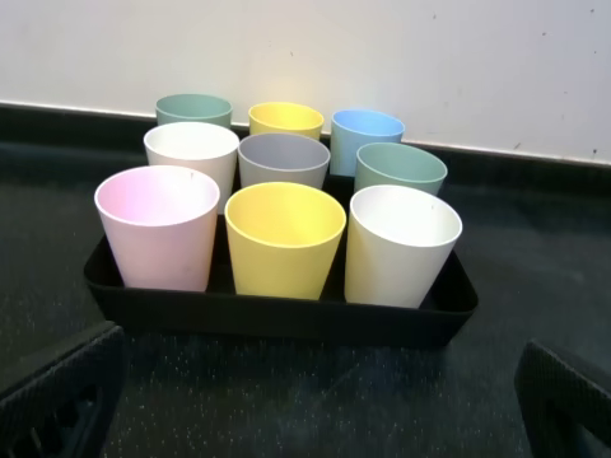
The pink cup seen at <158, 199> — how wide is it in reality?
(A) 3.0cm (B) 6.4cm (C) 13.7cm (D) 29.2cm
(B)
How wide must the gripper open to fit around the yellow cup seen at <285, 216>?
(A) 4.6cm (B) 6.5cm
(B)
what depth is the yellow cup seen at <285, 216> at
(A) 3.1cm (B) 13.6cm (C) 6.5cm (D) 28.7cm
(D)
